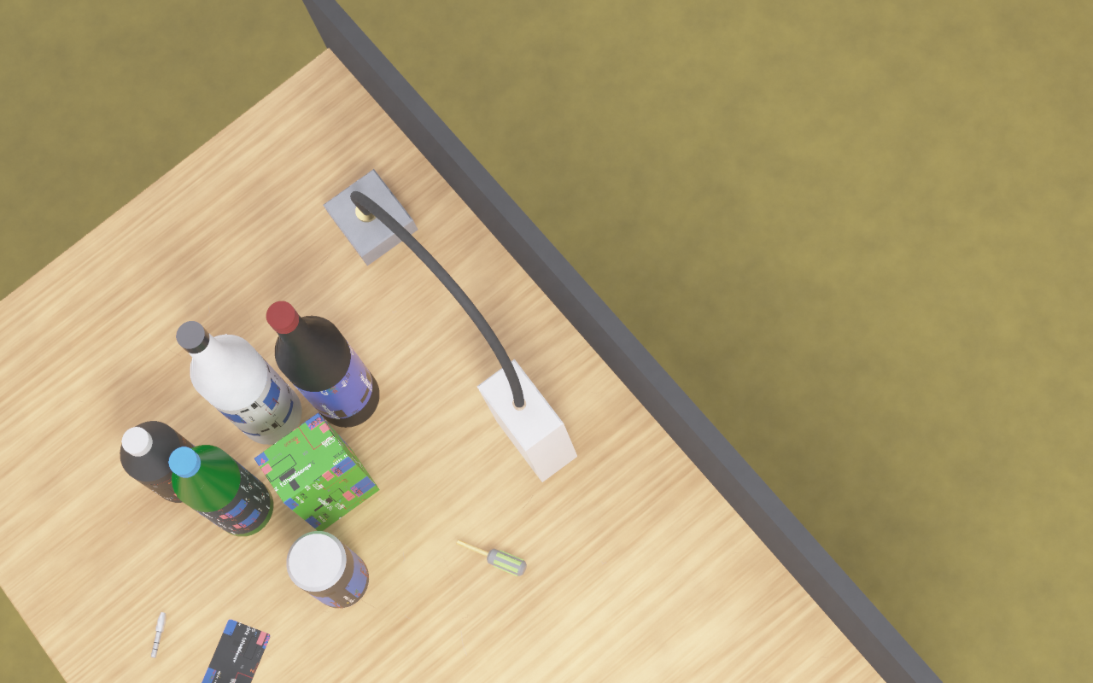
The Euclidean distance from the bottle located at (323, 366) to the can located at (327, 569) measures 0.22 m.
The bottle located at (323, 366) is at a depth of 1.83 m.
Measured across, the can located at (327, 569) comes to 0.06 m.
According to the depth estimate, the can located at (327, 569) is 1.84 m from the camera.
